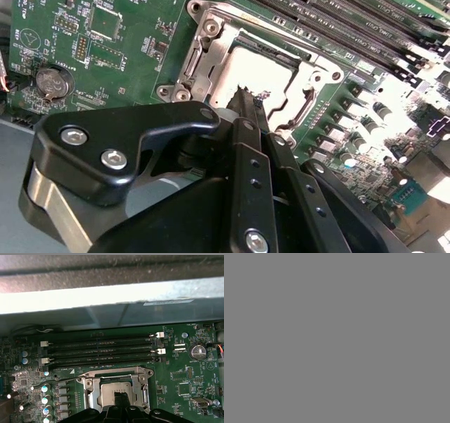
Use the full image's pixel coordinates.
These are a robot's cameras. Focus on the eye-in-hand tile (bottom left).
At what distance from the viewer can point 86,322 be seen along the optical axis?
15.1 cm

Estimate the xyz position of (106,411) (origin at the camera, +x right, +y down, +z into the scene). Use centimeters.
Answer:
(-0.5, 5.5, 10.7)

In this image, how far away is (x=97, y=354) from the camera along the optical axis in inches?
7.19

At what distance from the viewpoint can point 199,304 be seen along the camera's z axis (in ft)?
0.319

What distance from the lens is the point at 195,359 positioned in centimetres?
18.3

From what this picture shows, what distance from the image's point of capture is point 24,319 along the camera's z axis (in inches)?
4.73

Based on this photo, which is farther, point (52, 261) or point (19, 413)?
point (19, 413)

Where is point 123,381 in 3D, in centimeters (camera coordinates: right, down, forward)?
(1.5, 5.2, 17.9)

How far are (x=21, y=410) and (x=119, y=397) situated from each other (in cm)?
13.5

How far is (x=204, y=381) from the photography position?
0.614 feet

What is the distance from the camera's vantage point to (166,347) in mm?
187

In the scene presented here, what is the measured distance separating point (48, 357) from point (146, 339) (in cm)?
12.7

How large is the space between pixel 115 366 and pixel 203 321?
0.133m

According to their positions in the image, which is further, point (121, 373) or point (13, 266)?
point (121, 373)

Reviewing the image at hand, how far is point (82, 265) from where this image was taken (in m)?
0.036

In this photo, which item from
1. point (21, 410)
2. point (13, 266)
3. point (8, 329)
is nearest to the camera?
point (13, 266)

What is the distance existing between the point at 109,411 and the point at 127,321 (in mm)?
90
